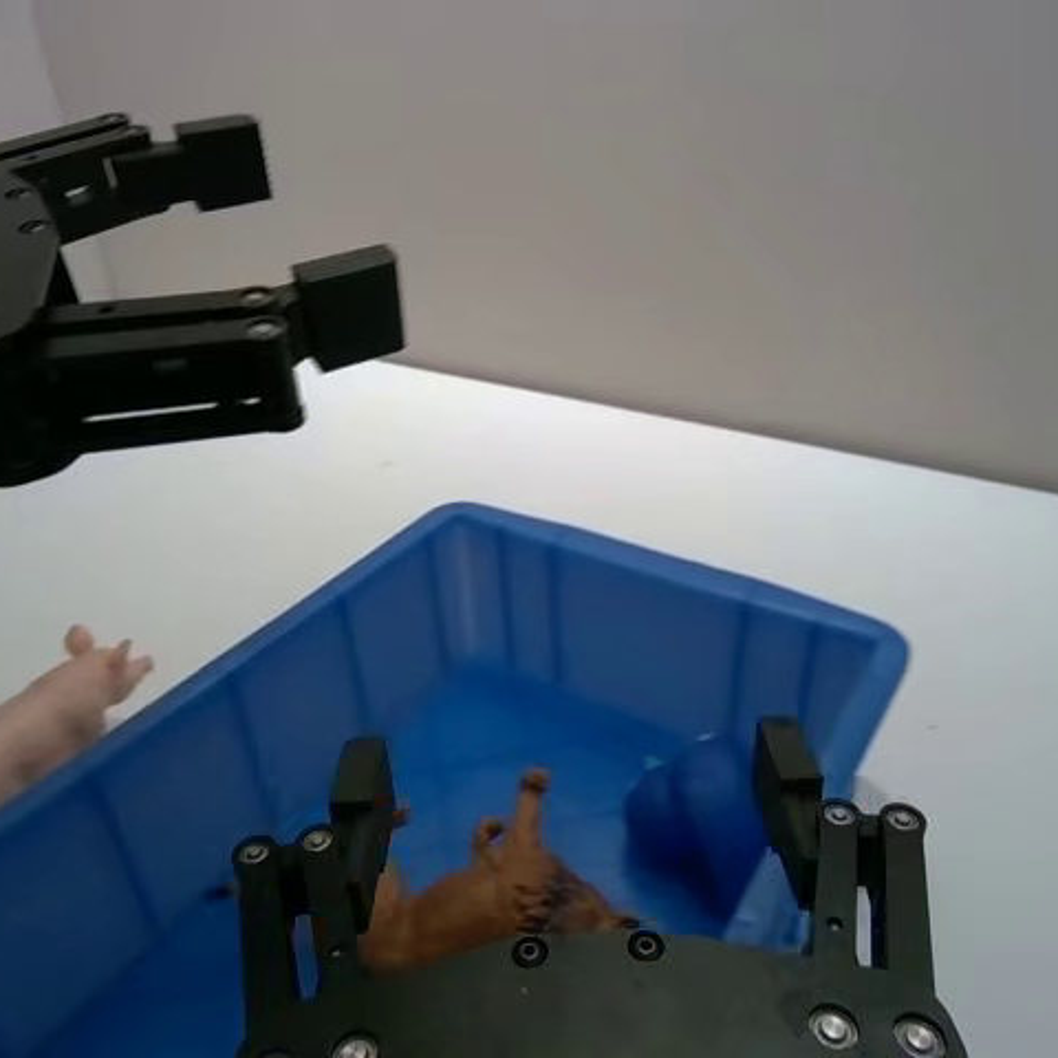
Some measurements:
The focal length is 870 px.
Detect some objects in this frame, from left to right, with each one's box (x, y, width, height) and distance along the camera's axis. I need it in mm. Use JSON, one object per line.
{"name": "brown toy animal", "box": [359, 769, 278, 203], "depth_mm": 233}
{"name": "blue ball", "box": [624, 765, 75, 106], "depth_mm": 269}

